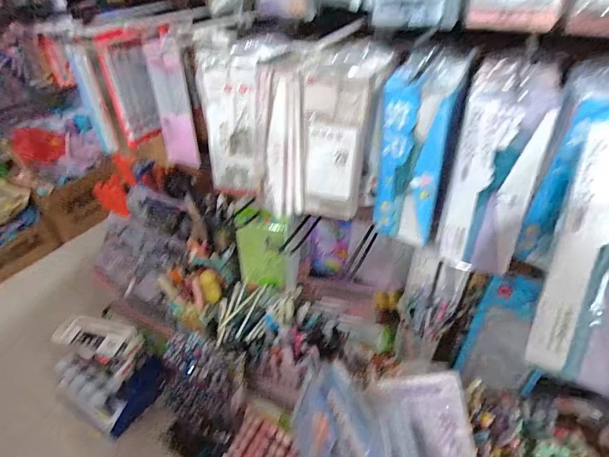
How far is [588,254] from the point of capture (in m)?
0.316

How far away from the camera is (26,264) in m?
1.316

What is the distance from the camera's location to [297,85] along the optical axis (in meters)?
0.469

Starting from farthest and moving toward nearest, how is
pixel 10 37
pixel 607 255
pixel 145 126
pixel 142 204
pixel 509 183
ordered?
pixel 10 37, pixel 142 204, pixel 145 126, pixel 509 183, pixel 607 255

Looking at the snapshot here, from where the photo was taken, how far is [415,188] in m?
0.468

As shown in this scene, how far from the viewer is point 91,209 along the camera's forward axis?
4.486 ft

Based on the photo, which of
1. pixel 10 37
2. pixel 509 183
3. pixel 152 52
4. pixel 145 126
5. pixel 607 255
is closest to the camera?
pixel 607 255

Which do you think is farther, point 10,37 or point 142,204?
point 10,37

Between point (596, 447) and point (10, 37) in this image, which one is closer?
point (596, 447)

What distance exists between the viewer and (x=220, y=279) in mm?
755

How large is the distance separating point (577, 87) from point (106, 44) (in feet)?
2.259

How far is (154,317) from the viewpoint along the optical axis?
94.2 cm

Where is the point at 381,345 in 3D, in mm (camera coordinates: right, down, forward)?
(148, 227, 712)

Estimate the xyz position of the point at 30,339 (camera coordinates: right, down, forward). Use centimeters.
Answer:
(-104.7, 42.3, 134.6)

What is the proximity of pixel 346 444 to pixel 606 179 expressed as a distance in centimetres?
31.7

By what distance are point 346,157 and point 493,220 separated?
199 millimetres

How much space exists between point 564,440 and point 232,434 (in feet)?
1.780

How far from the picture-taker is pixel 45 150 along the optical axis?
142.5cm

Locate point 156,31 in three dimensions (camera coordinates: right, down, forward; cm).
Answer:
(-25.3, -33.4, 60.8)

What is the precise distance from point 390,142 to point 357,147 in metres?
0.050

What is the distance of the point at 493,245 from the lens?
45.4 cm

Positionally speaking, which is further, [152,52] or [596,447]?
[152,52]

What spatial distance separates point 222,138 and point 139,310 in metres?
0.592
